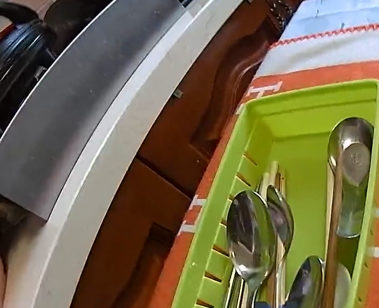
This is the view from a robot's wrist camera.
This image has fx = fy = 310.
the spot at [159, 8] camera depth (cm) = 41.7
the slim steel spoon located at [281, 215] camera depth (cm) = 20.5
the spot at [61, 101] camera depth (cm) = 32.5
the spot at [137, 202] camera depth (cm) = 34.4
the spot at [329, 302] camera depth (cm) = 14.0
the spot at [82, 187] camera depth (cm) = 28.1
